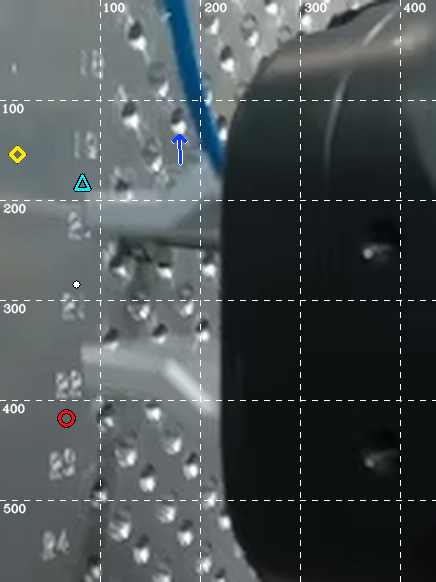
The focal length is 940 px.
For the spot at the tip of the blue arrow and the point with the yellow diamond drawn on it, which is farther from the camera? spot at the tip of the blue arrow
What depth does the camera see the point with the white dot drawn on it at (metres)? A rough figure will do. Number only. 0.23
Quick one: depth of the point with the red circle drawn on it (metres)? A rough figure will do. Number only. 0.24
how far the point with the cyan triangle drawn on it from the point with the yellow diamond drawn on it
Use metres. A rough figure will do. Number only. 0.02
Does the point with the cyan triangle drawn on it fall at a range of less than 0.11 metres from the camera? no
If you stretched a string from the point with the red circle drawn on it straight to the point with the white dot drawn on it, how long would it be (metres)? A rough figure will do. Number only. 0.03
